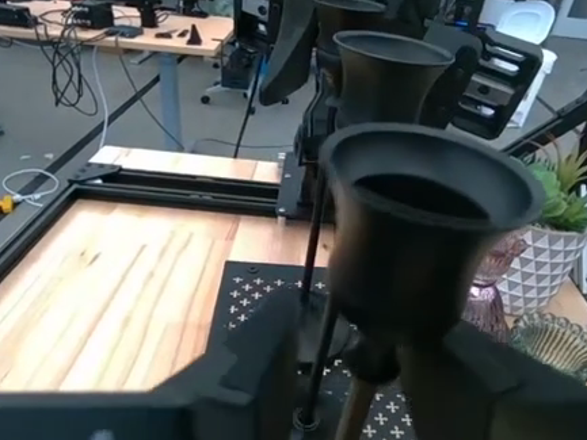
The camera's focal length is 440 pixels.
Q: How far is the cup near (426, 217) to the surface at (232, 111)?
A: ~3414 millimeters
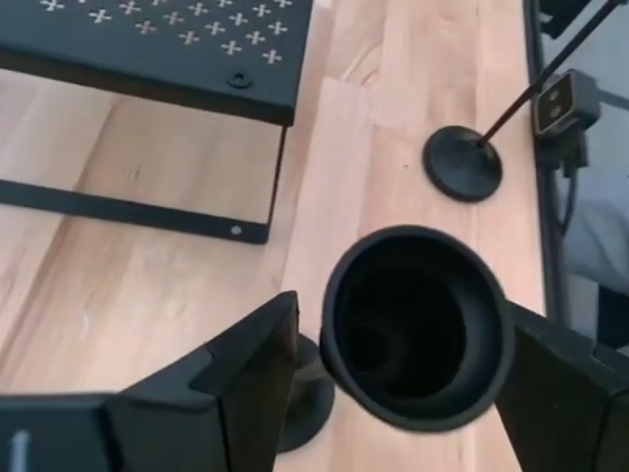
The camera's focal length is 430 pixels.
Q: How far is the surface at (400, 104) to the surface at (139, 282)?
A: ~244 millimeters
